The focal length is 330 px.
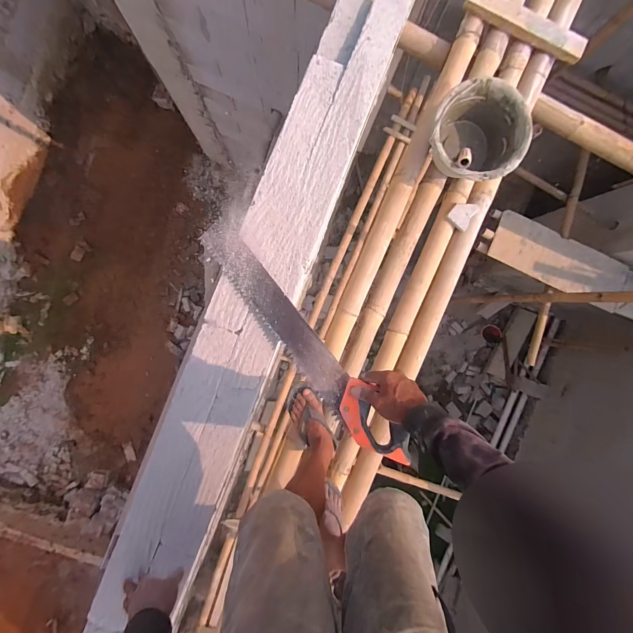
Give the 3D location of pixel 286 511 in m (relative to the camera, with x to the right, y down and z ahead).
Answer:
(-0.056, 0.365, 0.623)

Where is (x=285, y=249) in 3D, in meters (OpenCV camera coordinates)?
(-0.061, -0.135, 0.663)

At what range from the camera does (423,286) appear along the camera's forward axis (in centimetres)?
106.2

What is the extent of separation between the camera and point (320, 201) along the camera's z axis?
0.67 meters

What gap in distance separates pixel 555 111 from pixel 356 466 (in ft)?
4.44

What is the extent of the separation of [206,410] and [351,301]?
0.59 m

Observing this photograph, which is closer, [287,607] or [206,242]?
[287,607]

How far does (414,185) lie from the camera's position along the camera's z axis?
39.66 inches

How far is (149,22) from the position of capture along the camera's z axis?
2025mm

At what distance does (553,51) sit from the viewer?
977 millimetres

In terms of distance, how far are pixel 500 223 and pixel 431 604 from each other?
2.64 m

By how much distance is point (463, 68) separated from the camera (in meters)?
1.00

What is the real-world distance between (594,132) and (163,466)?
61.48 inches

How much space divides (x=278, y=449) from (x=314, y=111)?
912mm

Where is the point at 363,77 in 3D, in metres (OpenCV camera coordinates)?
(0.096, -0.487, 0.679)

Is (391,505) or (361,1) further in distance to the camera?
(361,1)

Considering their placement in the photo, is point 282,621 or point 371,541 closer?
point 282,621

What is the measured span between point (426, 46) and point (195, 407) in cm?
126.4

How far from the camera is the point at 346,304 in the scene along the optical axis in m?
1.09

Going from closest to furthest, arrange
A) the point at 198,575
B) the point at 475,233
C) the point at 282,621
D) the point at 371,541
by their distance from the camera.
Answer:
the point at 282,621 < the point at 371,541 < the point at 198,575 < the point at 475,233

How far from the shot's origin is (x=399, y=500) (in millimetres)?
646

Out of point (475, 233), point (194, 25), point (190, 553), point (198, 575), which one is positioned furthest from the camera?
point (194, 25)

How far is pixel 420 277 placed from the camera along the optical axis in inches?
41.76
